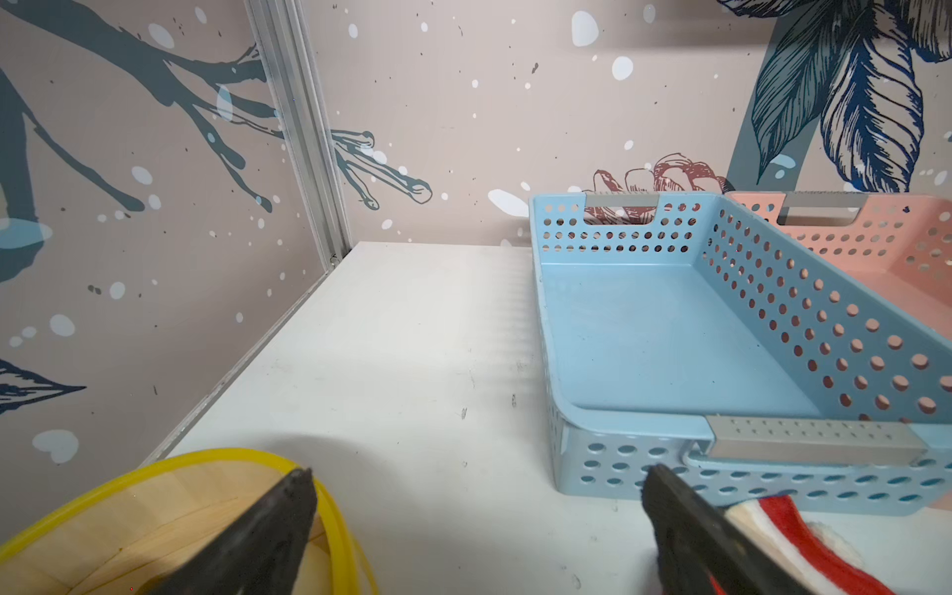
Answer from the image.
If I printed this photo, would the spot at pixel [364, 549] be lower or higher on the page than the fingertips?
In the photo, the spot at pixel [364, 549] appears lower than the fingertips.

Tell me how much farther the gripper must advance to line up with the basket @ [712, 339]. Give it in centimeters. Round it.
Approximately 18 cm.

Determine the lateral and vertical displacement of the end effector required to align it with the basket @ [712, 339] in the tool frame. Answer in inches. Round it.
The gripper should go 8 in right and 3 in down.

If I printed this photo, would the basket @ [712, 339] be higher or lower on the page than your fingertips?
The basket @ [712, 339] is higher in the photo.

